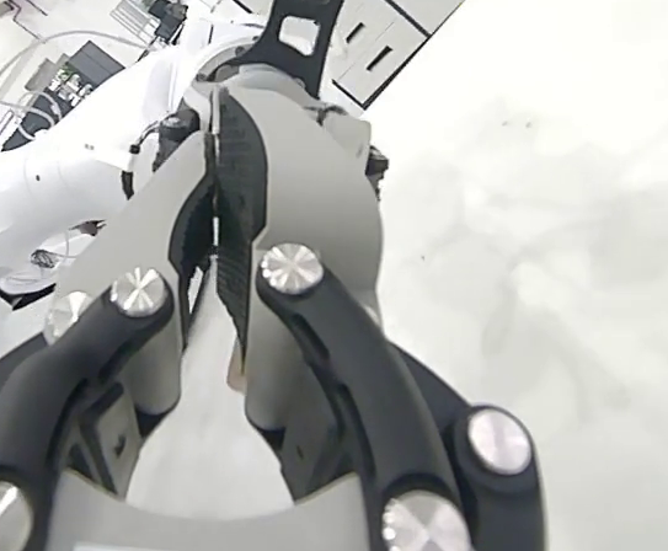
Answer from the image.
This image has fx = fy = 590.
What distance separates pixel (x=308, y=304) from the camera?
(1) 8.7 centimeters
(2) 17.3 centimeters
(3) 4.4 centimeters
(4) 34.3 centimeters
1
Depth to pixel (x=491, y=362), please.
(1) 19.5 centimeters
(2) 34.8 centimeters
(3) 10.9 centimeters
2
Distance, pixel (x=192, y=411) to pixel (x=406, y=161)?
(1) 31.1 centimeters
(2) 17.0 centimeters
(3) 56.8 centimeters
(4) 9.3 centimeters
1
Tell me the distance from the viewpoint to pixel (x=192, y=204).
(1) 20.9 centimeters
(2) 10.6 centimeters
2
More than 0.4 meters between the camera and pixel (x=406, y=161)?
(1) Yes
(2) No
1
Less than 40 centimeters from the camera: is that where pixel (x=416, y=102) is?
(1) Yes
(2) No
2
